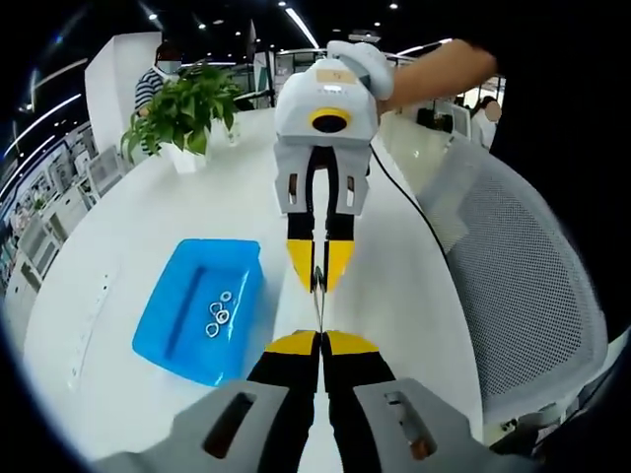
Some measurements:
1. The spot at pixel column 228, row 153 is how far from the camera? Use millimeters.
632mm
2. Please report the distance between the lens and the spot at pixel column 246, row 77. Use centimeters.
399.0cm
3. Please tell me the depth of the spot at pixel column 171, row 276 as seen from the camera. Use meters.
0.211m
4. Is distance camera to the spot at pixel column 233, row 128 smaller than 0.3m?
nope
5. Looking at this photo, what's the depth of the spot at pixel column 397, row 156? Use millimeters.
2722mm
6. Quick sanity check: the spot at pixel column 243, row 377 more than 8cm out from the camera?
yep
